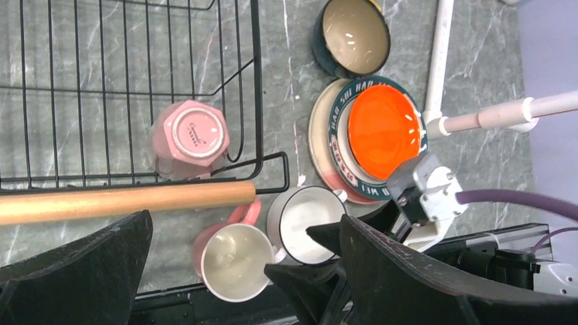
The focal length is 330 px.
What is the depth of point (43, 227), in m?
0.365
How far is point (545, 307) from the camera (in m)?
0.043
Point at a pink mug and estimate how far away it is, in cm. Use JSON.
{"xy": [234, 249], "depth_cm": 42.0}
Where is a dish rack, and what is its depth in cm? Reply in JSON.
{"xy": [65, 70], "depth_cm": 38.2}
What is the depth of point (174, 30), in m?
0.433
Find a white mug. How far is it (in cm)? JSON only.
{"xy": [307, 206], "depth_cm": 46.3}
